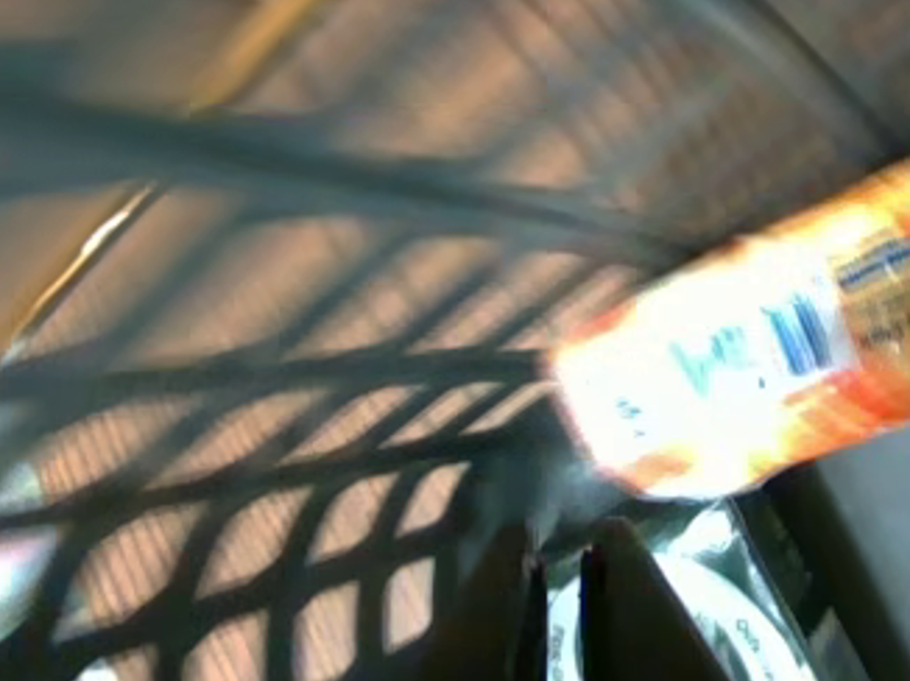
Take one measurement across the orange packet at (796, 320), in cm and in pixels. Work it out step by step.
Real span ≈ 3.5 cm
Edge pixels: (755, 235), (854, 441)
Span in pixels = √((854 - 755)² + (441 - 235)²) = 229 px
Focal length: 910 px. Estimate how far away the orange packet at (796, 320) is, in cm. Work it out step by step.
Distance from the camera = focal length × real span / span in pixels = 910 × 3.5 / 229 = 13.9 cm
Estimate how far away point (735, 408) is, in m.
0.14
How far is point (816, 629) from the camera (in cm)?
16.8
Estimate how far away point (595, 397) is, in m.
0.15
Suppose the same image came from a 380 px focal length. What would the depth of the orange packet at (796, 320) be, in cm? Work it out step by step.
Distance from the camera = focal length × real span / span in pixels = 380 × 3.5 / 229 = 5.8 cm
